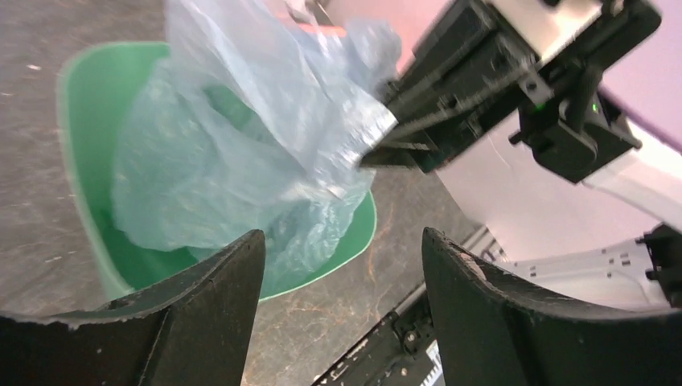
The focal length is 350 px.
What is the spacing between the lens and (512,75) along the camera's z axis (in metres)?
0.18

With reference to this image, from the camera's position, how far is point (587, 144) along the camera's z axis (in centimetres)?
26.2

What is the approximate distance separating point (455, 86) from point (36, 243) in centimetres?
45.4

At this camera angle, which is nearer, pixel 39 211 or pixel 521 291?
pixel 521 291

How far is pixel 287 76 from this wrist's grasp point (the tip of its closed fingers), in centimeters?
8.3

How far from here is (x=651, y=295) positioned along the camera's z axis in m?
0.38

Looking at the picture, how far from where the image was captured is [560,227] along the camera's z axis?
0.73 metres

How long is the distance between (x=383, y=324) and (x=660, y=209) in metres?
0.39

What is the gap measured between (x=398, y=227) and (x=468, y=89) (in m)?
0.51

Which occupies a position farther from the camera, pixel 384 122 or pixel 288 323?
pixel 288 323

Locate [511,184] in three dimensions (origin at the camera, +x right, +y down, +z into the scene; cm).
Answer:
(36.6, -2.1, 76.5)

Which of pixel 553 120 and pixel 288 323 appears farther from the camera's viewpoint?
pixel 288 323

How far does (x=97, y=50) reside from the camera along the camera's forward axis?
23.4 centimetres

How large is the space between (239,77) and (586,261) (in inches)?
18.37

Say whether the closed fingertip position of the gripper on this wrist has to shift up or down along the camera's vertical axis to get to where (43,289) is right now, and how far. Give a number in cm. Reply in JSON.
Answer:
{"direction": "down", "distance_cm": 8.2}

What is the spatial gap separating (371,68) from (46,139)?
447 mm

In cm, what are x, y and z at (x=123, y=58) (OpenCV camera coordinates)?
(-16.1, -9.8, 24.9)

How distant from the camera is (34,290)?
0.36 m

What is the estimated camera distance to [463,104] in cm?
19.4

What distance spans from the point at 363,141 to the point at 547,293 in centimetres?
11.2

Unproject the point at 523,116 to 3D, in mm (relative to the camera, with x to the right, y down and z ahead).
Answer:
(148, -65, 287)

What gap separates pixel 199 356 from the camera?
8.3cm

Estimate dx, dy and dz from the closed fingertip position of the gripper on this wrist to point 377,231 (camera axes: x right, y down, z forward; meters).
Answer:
(0.060, 0.051, 0.501)

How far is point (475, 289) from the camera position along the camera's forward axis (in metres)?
0.09

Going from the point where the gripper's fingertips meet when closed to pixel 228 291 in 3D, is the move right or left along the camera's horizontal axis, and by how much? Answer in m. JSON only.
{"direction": "left", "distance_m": 0.033}

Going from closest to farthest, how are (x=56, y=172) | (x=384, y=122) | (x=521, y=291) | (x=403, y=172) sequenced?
1. (x=521, y=291)
2. (x=384, y=122)
3. (x=56, y=172)
4. (x=403, y=172)

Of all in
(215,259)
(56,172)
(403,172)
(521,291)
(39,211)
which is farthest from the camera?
(403,172)
